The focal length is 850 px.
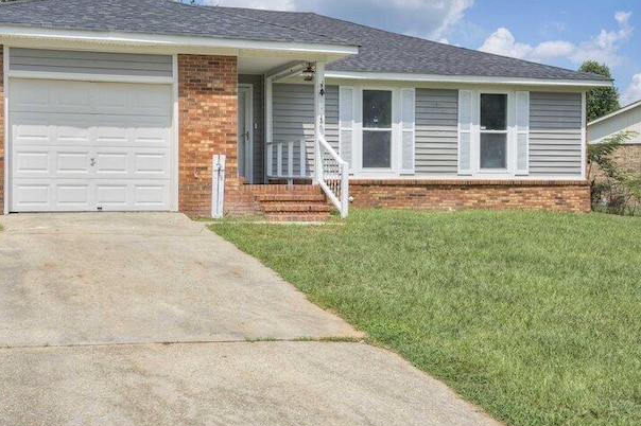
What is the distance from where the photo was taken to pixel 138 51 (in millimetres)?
12650

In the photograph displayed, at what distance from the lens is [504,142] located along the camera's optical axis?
1868cm

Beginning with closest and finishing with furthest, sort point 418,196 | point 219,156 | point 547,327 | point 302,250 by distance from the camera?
point 547,327 → point 302,250 → point 219,156 → point 418,196

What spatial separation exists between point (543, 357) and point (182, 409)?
99.9 inches

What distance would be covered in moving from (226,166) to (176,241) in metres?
3.32

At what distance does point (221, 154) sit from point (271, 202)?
1243 mm

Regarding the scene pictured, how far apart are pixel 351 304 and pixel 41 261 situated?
10.7 ft

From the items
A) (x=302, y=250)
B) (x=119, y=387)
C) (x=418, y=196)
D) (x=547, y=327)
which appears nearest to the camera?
(x=119, y=387)

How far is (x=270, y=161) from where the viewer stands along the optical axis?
16.4 meters

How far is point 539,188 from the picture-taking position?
60.4 feet

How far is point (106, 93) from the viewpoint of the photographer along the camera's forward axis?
12.8 metres

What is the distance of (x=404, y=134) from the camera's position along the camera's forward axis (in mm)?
17883

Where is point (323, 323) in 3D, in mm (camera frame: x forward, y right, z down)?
(6561, 16, 853)

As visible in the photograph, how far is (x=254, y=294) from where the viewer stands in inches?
293

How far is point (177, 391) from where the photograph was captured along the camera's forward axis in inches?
186

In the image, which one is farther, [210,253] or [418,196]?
[418,196]

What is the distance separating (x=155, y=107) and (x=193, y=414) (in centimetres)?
920

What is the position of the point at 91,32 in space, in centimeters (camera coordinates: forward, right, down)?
(1204, -333, -264)

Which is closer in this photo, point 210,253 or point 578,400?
point 578,400

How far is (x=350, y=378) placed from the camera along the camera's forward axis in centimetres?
518

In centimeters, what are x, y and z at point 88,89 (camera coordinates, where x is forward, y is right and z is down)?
(1266, -355, -189)

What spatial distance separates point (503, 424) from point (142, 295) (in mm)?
3541

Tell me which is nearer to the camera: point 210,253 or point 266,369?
point 266,369
